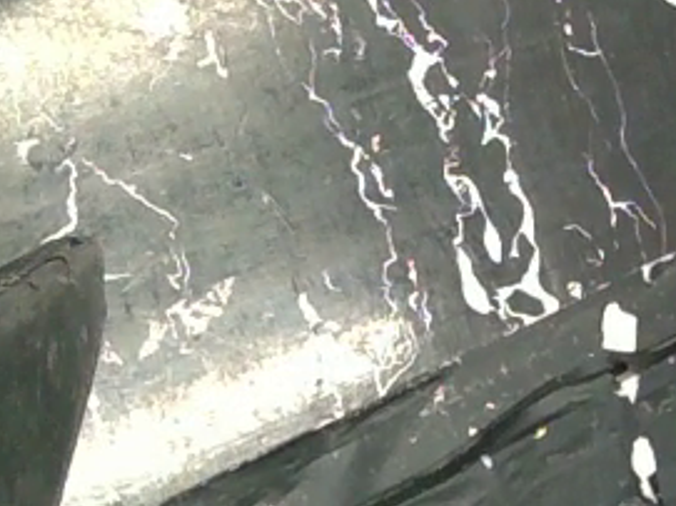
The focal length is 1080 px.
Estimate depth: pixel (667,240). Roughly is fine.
about 0.45 m
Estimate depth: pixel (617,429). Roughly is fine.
about 0.44 m
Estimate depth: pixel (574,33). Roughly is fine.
about 0.43 m
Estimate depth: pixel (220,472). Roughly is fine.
about 0.36 m
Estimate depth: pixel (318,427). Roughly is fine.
about 0.38 m
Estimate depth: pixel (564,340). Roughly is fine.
about 0.43 m
